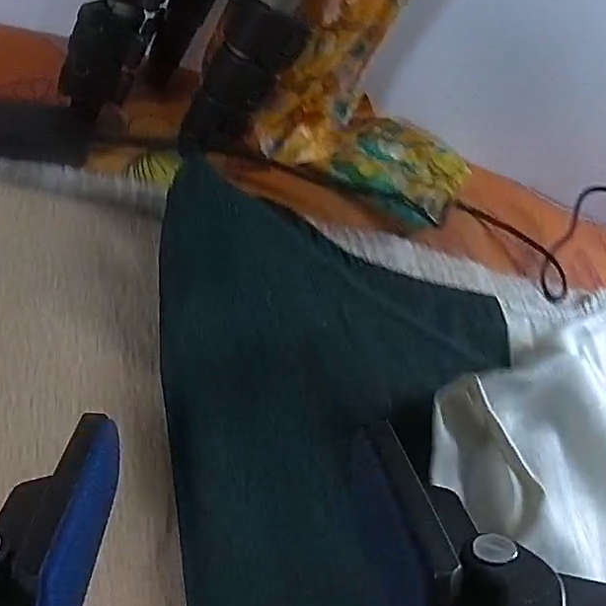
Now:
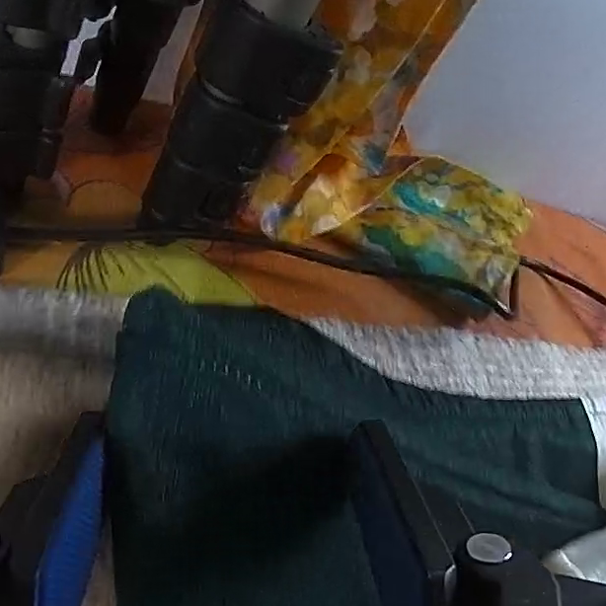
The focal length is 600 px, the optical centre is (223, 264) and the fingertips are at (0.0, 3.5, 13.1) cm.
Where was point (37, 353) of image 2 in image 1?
[112, 205]
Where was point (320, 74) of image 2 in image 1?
[301, 43]
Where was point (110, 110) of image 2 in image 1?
[159, 68]
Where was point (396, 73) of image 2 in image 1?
[352, 48]
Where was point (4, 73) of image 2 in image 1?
[106, 29]
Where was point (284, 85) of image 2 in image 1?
[278, 48]
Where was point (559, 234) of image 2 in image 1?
[495, 192]
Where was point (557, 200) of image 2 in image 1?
[492, 165]
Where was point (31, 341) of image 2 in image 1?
[107, 200]
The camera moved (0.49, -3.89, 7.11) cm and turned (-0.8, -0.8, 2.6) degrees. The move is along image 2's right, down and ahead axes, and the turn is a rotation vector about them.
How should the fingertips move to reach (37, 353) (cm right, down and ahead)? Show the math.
In image 1: (112, 205)
Lens distortion: small
Corrected for the turn = (112, 205) rotated by (0.8, 0.8, -2.6) degrees = (118, 202)
Shift in y = 202 − 353 = -151 px
Pixels from centre = 202 − 264 = -62 px
Depth = (focal length × move down − pixels from centre × move ahead) / shift = (600 × (-3.89) − (-62) × 7.11) / (-151) = (-2334 − (-440.82)) / (-151) = -1893.18 / (-151) = 12.5 cm
Right of the camera ≈ -4.1 cm
Down from the camera ≈ 1.9 cm
Offset = (right, down, depth) − fingertips = (-4.1, 1.9, 12.5) − (0.0, 3.5, 13.1) = (-4.1, -1.6, -0.6) cm
Would the fingertips close on that exact spot? maybe
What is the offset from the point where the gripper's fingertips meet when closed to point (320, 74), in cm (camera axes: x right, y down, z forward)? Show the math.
In image 1: (301, 43)
Lens distortion: too large to triangulate
Estimated depth ≈ 11.9 cm
Right of the camera ≈ 2.0 cm
Down from the camera ≈ -3.9 cm
Offset = (right, down, depth) − fingertips = (2.0, -3.9, 11.9) − (0.0, 3.5, 13.1) = (2.0, -7.4, -1.2) cm
Would the fingertips close on that exact spot? no
